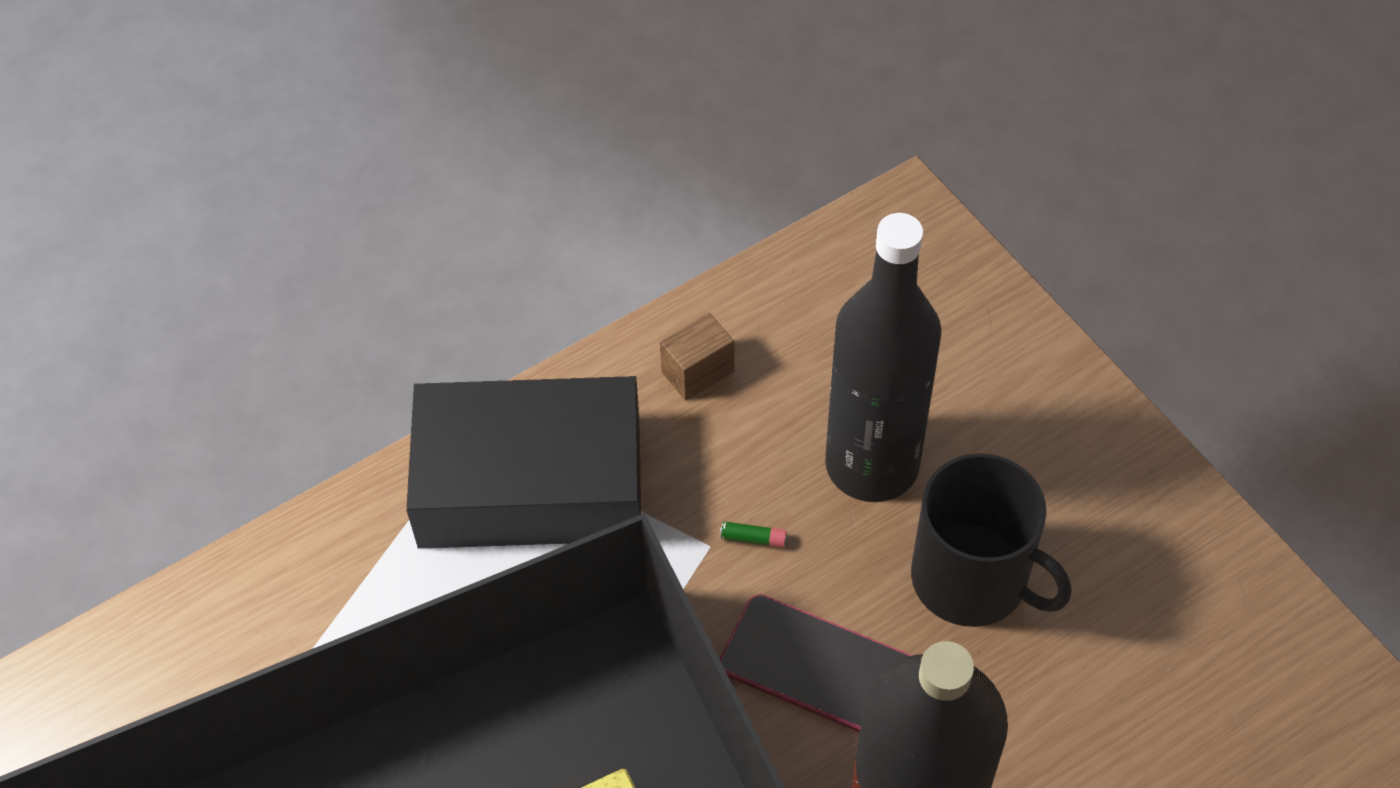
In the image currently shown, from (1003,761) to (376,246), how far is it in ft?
4.41

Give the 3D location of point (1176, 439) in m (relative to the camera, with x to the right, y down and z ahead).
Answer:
(0.383, 0.037, 1.529)

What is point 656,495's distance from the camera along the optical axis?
150.9cm

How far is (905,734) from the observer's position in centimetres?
112.0

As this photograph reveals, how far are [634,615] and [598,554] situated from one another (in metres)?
0.10

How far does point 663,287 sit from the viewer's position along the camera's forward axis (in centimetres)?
243.0

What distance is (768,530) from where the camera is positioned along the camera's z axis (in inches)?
58.03

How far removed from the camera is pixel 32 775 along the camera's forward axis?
1272mm

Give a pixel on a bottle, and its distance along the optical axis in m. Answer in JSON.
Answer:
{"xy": [931, 724], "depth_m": 1.108}

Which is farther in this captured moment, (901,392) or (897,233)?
(901,392)

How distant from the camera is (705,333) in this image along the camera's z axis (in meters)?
1.53

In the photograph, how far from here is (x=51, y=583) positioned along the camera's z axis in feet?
7.26

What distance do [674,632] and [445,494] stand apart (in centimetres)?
20.3

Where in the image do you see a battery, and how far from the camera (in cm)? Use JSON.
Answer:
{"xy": [753, 534], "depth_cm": 147.3}

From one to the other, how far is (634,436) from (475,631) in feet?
0.65

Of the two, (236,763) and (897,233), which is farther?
(236,763)

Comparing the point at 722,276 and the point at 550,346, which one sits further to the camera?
the point at 550,346

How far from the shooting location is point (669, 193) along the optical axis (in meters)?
2.51

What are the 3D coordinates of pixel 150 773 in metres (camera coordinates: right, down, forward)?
(-0.387, 0.268, 1.341)
